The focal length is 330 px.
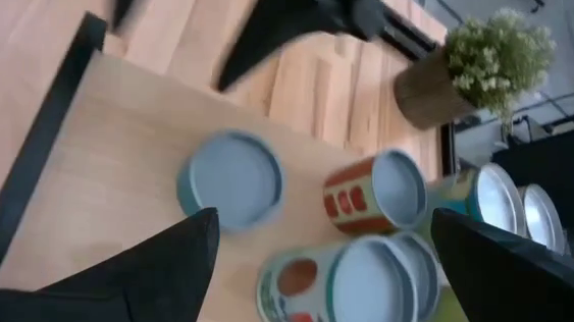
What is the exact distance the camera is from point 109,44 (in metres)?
0.367

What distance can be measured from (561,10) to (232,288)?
222.17 inches

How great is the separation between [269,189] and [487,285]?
0.166 metres

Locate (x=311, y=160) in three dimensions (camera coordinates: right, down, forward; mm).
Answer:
(21, 0, 287)

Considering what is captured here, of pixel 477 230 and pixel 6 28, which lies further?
pixel 6 28

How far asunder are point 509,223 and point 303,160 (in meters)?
0.168

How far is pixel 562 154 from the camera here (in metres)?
2.470

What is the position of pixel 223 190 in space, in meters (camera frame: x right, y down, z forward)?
(-0.041, 0.019, 0.216)

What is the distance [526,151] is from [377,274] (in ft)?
10.649

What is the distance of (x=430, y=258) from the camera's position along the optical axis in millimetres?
243

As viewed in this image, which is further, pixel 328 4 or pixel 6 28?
pixel 6 28

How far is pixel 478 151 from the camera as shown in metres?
2.799

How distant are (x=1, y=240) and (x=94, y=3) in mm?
322

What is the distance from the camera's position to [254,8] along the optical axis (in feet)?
0.643

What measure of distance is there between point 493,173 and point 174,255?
261 mm

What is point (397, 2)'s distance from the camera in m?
0.750

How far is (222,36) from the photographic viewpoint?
0.452m

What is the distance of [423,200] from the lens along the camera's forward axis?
0.852 feet

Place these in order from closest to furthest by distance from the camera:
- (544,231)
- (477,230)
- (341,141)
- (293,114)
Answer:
(477,230), (544,231), (293,114), (341,141)

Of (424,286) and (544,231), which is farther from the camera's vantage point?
(544,231)

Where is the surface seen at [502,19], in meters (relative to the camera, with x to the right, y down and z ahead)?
(0.345, -0.226, 0.513)

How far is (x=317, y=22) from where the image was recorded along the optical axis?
0.189m

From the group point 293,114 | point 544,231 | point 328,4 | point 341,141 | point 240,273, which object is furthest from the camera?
point 341,141
